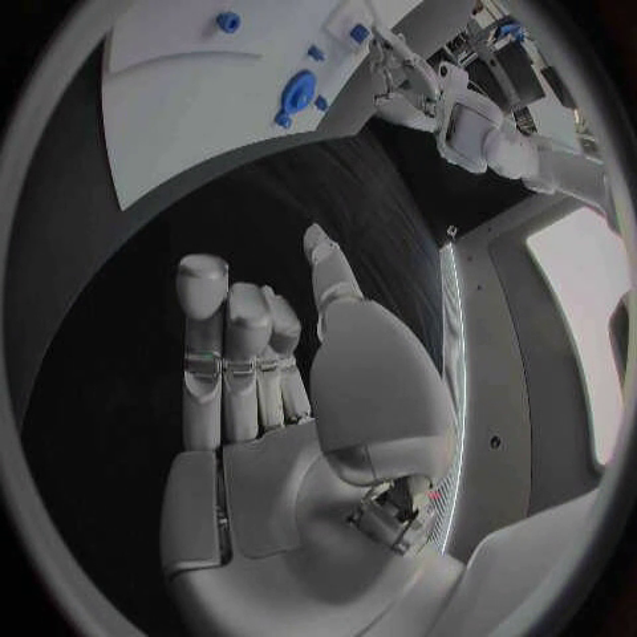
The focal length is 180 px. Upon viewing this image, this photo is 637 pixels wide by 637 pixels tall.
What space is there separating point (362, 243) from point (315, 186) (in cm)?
39.1

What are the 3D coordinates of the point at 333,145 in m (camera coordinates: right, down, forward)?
(0.160, -1.095, 1.153)

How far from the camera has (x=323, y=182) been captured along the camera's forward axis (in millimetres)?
942

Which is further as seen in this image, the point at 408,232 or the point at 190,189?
the point at 408,232

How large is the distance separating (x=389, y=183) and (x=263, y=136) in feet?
6.666

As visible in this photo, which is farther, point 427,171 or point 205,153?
point 427,171

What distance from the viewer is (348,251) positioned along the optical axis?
0.918 meters

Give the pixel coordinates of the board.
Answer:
(201, 93)

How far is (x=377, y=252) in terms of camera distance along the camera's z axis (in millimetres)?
1115

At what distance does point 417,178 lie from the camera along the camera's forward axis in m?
2.131

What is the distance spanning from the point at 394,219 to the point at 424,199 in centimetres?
138.8

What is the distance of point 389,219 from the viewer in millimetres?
1412

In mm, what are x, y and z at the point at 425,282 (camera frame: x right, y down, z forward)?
(1165, -308, 1636)

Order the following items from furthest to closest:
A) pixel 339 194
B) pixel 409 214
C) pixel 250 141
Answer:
1. pixel 409 214
2. pixel 339 194
3. pixel 250 141

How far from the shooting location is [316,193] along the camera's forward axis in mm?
879

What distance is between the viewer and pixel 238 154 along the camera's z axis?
0.703 ft

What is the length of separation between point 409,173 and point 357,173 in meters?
1.626

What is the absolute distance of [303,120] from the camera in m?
0.257
